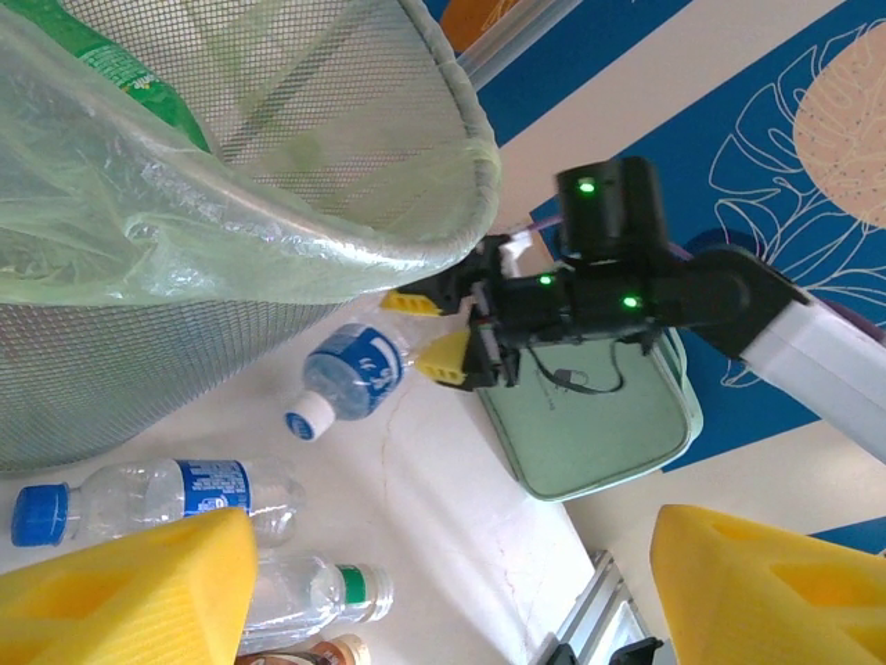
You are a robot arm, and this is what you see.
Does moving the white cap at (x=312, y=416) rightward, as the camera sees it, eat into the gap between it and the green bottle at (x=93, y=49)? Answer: No
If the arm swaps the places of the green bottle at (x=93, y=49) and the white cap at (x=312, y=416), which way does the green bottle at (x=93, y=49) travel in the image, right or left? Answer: Right
